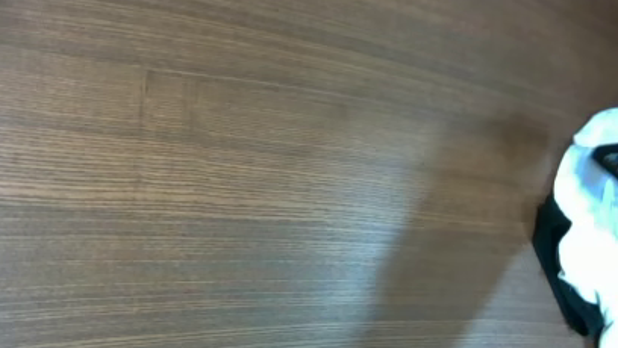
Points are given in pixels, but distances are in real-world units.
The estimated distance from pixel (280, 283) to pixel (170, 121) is 14.2 centimetres.
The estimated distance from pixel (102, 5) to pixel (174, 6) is 5.2 centimetres.
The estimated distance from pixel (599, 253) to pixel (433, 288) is 21.9 centimetres.
